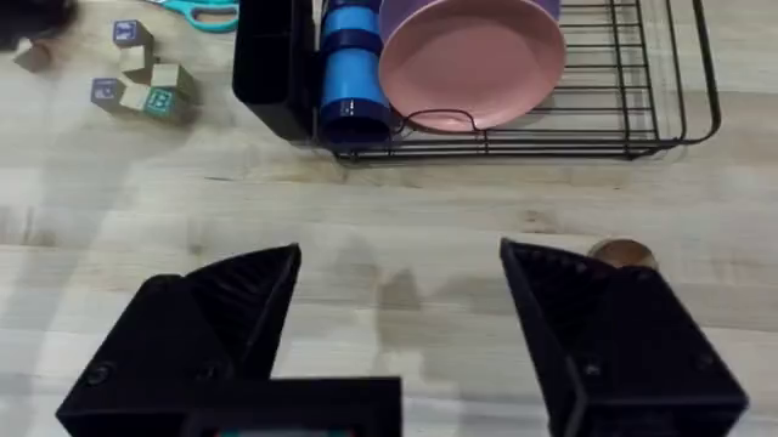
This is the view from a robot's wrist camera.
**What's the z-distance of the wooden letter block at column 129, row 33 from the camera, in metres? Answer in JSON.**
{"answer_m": 0.530}

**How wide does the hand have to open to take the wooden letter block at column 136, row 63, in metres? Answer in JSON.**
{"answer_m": 0.036}

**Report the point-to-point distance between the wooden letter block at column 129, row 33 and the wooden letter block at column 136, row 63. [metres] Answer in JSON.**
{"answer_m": 0.043}

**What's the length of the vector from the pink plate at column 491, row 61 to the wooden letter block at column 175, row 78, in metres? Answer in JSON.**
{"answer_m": 0.358}

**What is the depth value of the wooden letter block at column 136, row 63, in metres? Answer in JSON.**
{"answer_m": 0.521}

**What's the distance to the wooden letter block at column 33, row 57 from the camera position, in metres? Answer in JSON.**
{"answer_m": 0.542}

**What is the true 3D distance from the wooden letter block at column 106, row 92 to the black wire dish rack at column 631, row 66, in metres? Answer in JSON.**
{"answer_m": 0.621}

